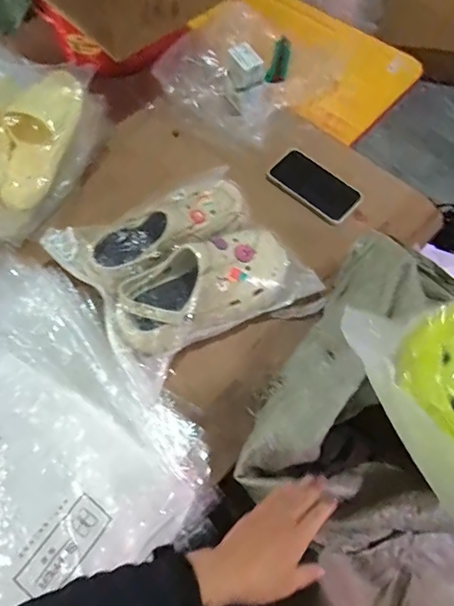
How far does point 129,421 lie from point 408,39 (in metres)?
1.919

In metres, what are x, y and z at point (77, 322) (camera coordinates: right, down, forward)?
(-0.214, 0.028, 0.642)

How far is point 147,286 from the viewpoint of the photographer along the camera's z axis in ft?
2.093

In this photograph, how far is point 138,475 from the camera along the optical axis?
56.2 cm

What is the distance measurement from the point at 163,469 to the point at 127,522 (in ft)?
0.236

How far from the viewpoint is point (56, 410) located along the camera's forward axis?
1.974 feet

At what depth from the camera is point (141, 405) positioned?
60.4cm

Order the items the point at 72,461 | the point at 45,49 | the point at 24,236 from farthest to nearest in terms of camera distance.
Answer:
1. the point at 45,49
2. the point at 24,236
3. the point at 72,461

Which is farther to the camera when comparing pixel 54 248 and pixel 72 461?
pixel 54 248

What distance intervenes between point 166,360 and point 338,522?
12.09 inches

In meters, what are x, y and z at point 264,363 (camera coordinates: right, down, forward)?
(0.055, 0.089, 0.666)

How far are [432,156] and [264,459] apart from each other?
146.2 cm

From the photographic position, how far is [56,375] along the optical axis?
0.616m

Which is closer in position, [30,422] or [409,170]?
[30,422]

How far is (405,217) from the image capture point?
2.468 ft

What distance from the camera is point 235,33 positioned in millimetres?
872

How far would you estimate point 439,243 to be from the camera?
99.2cm

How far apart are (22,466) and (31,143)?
1.584 feet

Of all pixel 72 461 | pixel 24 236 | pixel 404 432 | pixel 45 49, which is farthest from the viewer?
pixel 45 49

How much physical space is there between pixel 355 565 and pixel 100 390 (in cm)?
51.7

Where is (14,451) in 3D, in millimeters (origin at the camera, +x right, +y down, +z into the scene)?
(-275, 193, 583)

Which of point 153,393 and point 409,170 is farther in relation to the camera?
point 409,170

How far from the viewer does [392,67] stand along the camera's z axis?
854 mm
